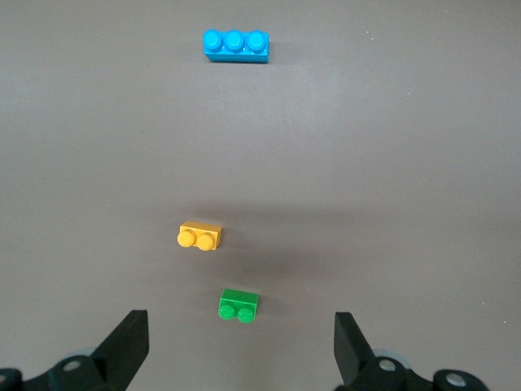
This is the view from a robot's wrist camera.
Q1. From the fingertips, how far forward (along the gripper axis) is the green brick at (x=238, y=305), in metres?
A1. 0.351

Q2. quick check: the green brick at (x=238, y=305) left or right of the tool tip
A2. left

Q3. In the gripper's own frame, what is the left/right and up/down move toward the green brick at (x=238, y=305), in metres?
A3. left: 0.032 and down: 0.148

